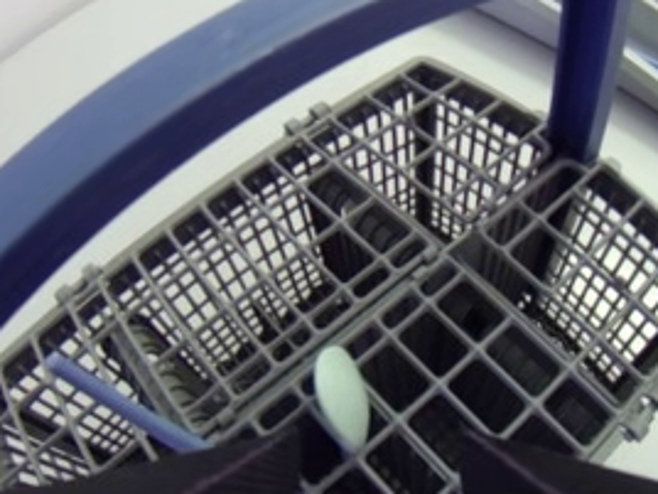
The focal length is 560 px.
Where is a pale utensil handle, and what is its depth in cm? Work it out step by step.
Location: (337, 401)
Edges: (334, 348), (349, 453)
Span in the image = sqrt((349 - 334)**2 + (453 - 348)**2) = 106 px
True span ~ 2.7 cm
Distance = focal length * true span / span in the image = 560 * 2.7 / 106 = 14.3 cm
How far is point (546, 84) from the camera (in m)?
0.370
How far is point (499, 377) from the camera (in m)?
0.148
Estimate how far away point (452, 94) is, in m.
0.204
